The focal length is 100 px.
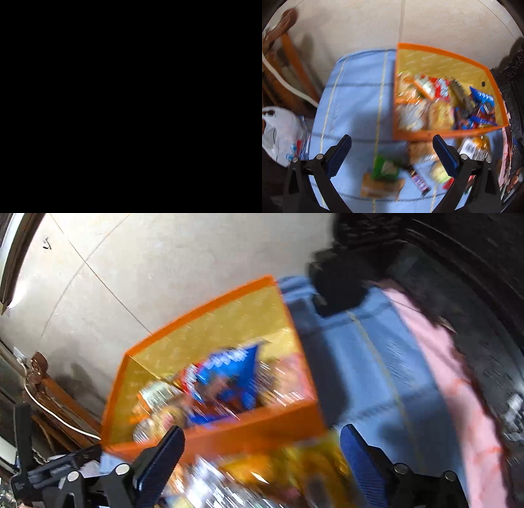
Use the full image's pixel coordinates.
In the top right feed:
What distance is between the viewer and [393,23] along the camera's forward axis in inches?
8.91

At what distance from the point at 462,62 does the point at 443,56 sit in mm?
74

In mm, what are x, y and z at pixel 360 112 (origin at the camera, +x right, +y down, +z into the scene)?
(-82, 12, 261)

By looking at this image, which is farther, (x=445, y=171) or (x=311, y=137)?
(x=311, y=137)

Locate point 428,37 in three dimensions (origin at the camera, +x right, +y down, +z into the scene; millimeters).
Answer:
(124, -235, 261)

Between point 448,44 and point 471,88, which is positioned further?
point 448,44

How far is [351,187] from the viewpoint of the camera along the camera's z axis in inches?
7.14

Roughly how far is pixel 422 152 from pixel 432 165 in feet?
0.193

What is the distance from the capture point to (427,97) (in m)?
0.216

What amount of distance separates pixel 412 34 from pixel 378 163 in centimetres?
38.1

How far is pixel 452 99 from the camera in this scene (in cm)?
26.4

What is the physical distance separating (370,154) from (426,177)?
15.1 cm

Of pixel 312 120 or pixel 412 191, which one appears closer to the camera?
pixel 412 191

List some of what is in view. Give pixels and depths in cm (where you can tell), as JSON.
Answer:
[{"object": "barcode-labelled pack", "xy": [473, 147], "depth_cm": 16.8}, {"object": "dark chocolate bar", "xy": [419, 180], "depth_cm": 18.1}, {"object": "green packet", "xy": [386, 168], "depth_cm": 18.8}, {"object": "pale tiled floor", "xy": [442, 24]}, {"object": "light blue cloth", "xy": [357, 104], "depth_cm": 26.9}]

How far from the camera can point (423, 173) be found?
0.660ft

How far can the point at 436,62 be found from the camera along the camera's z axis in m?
0.259

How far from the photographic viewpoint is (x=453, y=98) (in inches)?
10.42

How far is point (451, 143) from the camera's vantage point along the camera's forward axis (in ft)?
0.754
